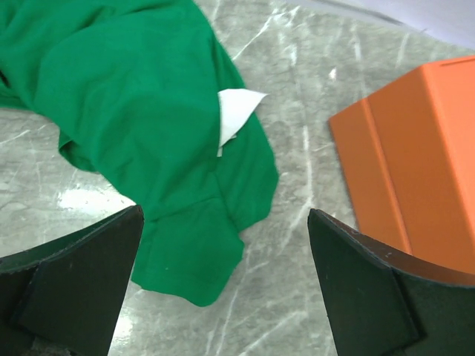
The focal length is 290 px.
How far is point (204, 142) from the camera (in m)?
0.278
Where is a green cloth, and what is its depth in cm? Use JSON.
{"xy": [128, 74], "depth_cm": 25.8}
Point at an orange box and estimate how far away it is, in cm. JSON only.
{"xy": [404, 140], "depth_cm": 26.6}
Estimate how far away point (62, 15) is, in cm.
27.6
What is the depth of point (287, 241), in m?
0.343
